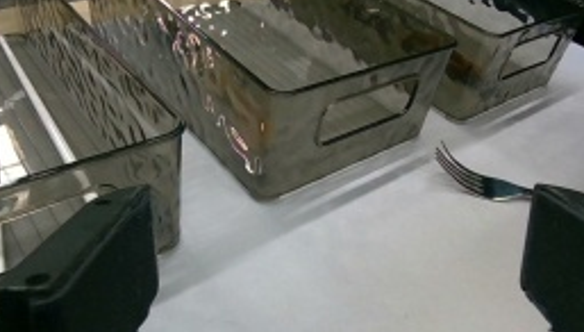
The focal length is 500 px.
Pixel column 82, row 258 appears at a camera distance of 71 mm.
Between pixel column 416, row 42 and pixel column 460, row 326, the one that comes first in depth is pixel column 460, row 326.
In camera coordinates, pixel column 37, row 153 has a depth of 295 mm.
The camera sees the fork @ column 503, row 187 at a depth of 332 mm.
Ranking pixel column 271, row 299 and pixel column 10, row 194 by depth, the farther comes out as pixel column 271, row 299.
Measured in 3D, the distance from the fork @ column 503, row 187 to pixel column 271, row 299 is 186 mm.
